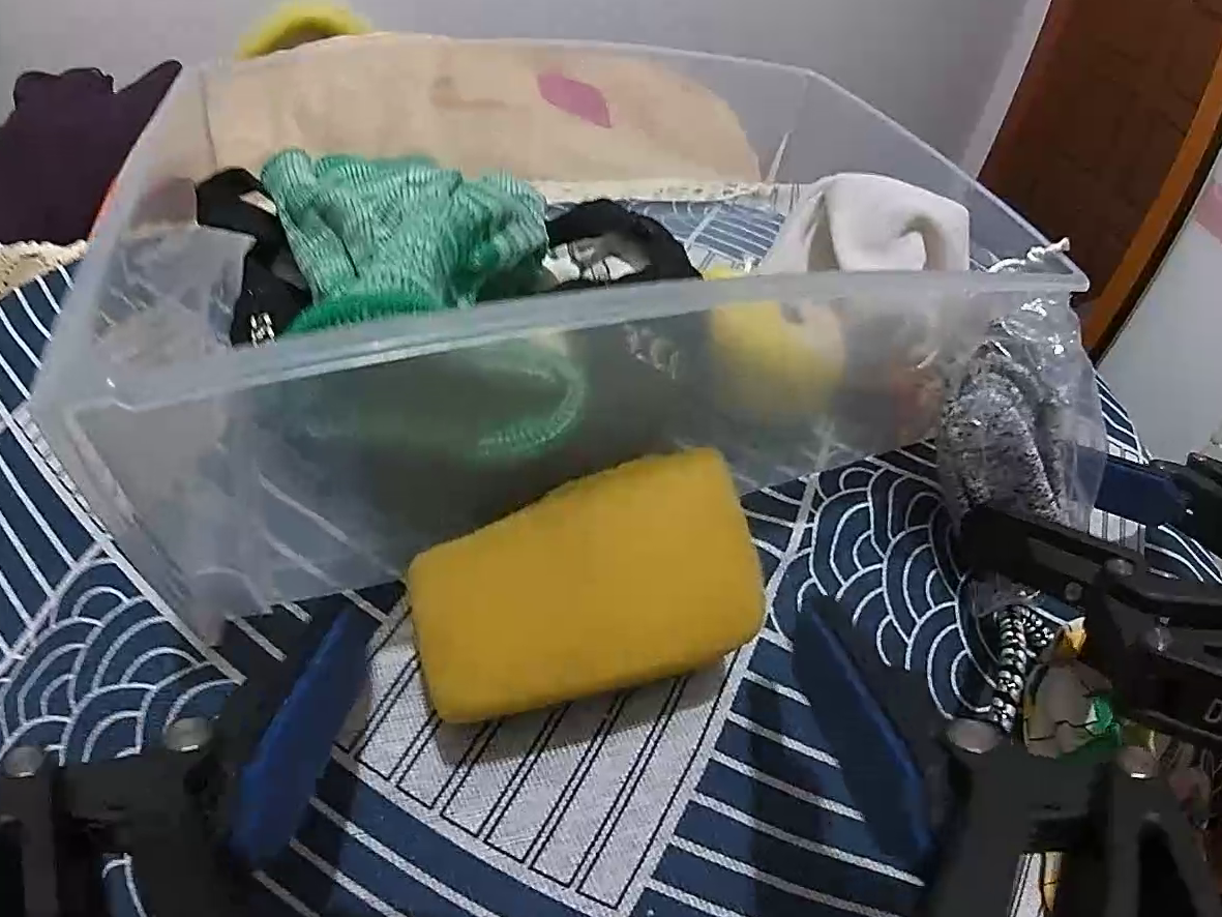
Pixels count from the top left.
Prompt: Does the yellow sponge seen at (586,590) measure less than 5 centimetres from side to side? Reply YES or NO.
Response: YES.

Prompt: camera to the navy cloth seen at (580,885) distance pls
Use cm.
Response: Maybe 10.0 centimetres.

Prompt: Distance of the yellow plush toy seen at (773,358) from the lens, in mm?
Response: Approximately 117 millimetres.

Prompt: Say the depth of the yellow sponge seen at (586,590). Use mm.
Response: Estimated at 107 millimetres.

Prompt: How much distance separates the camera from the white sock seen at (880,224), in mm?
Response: The camera is 170 millimetres from the white sock seen at (880,224).

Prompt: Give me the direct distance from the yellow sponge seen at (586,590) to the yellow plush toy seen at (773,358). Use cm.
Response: roughly 5.6 centimetres

